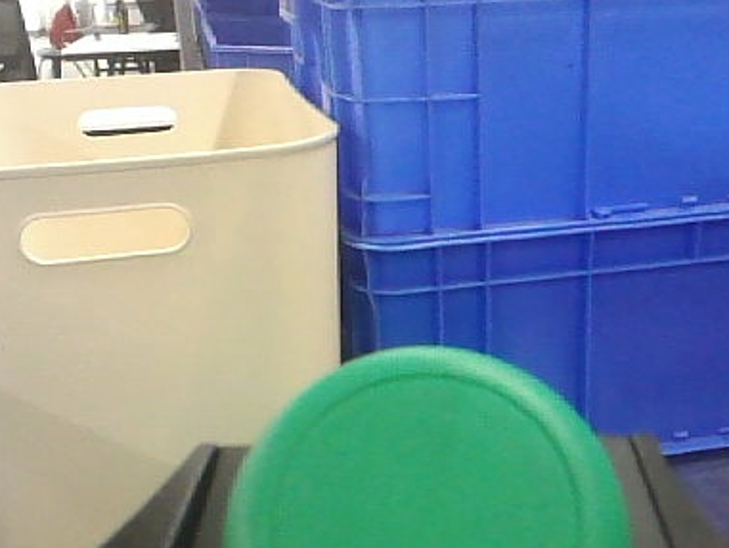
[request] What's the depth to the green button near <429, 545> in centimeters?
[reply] 7.8 centimetres
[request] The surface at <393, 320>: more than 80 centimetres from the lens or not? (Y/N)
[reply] N
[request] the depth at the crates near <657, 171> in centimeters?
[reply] 55.0 centimetres
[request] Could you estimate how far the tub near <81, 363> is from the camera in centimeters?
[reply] 48.8 centimetres
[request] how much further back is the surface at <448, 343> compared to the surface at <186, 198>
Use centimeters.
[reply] 8.9 centimetres
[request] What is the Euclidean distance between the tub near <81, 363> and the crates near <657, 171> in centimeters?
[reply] 33.7 centimetres
